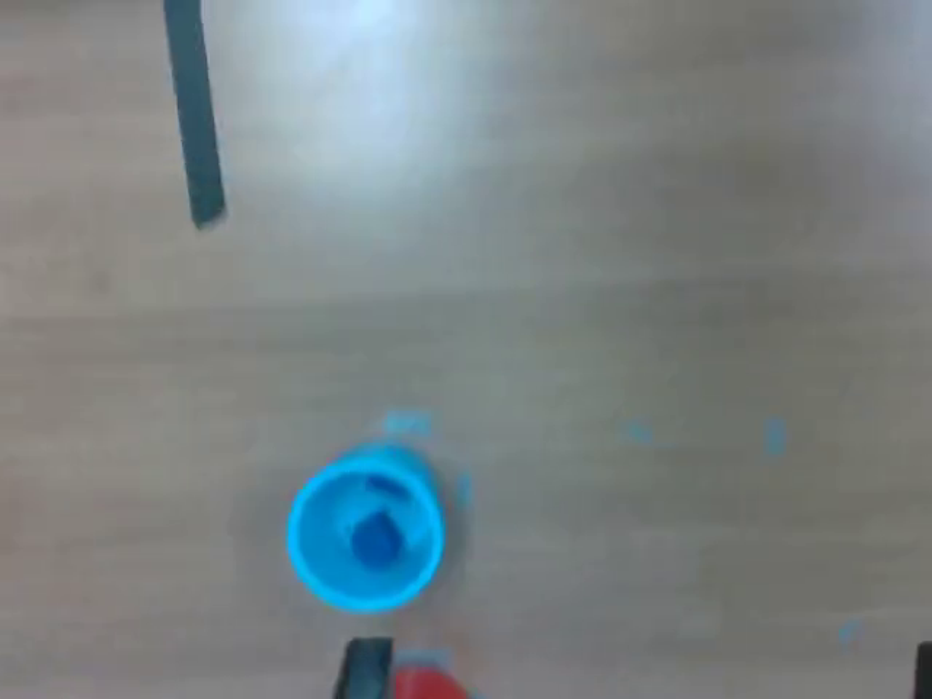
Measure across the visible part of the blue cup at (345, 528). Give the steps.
Real size ≈ 10.0 cm
Edge pixels: (287, 528), (444, 528)
Apparent size = 444 − 287 = 157 px
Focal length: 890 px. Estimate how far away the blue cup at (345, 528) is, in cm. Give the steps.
Distance from the camera = focal length × real size / apparent size = 890 × 10.0 / 157 = 56.7 cm
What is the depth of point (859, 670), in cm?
64.4
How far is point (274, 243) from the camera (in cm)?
59.9
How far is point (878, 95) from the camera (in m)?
0.562
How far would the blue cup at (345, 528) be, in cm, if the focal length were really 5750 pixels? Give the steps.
Distance from the camera = focal length × real size / apparent size = 5750 × 10.0 / 157 = 366.2 cm
